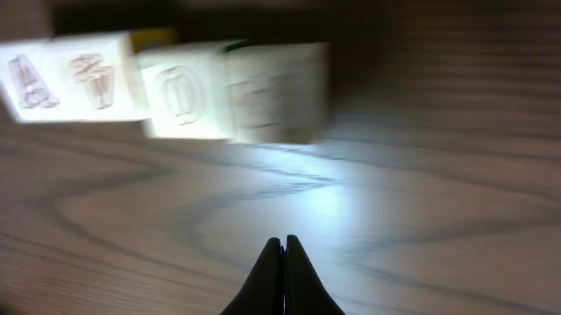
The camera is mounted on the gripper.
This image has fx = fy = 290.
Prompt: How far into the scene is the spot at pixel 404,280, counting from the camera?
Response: Approximately 15 cm.

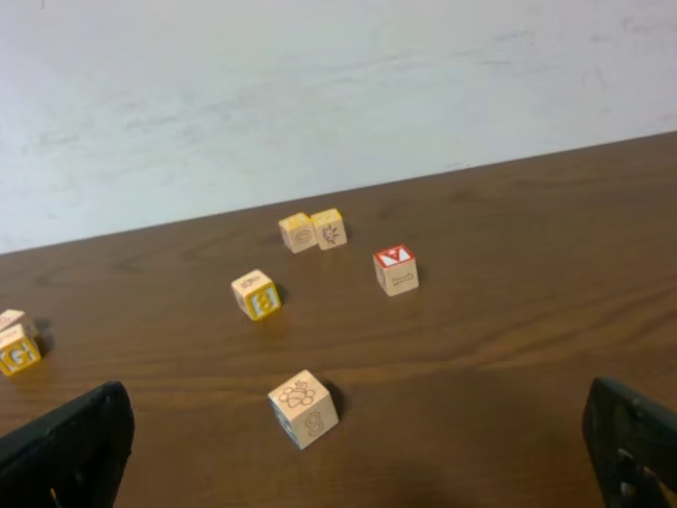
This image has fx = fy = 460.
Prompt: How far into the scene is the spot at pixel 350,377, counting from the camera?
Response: Approximately 33 cm.

